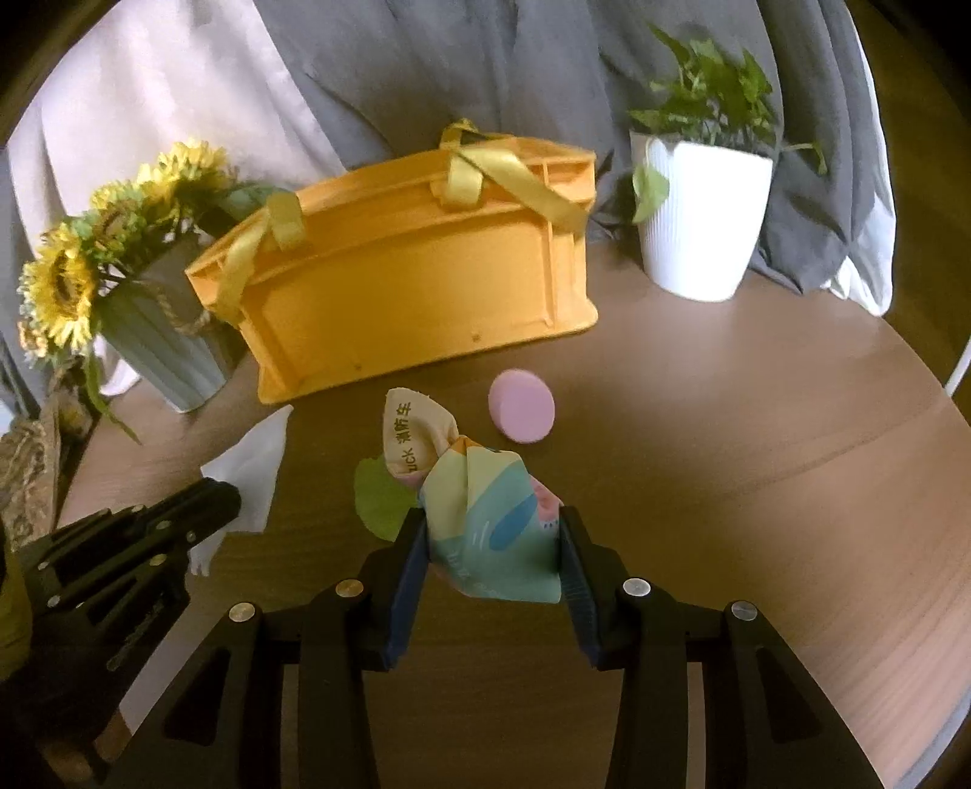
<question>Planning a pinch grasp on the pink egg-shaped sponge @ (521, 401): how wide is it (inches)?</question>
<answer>Probably around 1.5 in.</answer>
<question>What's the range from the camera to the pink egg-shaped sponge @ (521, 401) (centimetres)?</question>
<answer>It's about 20.9 cm away.</answer>
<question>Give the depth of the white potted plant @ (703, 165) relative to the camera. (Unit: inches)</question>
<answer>Close to 8.1 in.</answer>
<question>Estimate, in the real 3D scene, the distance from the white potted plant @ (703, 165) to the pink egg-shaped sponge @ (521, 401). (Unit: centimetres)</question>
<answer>23.8 cm or so.</answer>
